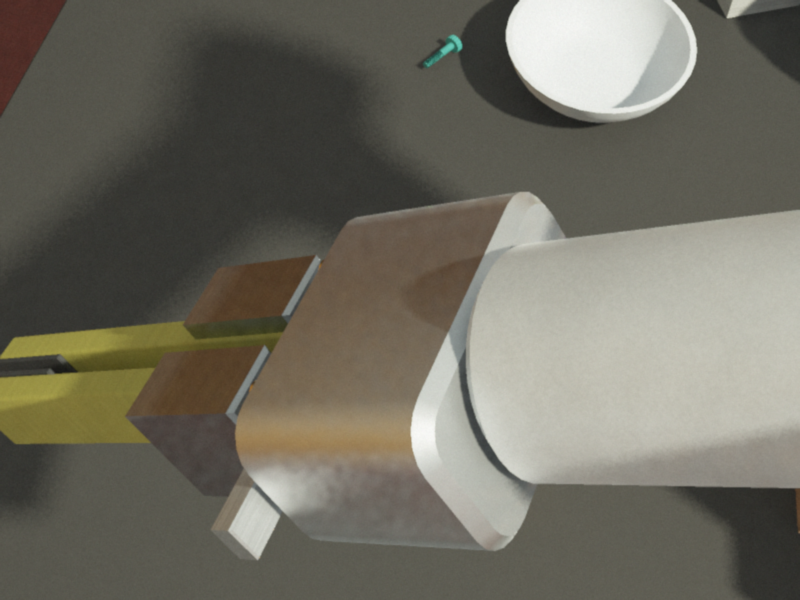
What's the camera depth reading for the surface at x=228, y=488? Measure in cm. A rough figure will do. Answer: 27 cm
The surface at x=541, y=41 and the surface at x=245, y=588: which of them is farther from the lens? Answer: the surface at x=541, y=41
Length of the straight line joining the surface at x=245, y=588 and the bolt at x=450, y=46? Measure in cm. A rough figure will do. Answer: 32 cm
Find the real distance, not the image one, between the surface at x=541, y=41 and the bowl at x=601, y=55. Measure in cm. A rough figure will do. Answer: 3 cm
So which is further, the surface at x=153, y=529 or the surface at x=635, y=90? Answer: the surface at x=635, y=90
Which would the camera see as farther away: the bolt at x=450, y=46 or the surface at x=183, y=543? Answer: the bolt at x=450, y=46
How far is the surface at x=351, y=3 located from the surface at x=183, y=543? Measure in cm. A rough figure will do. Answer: 33 cm
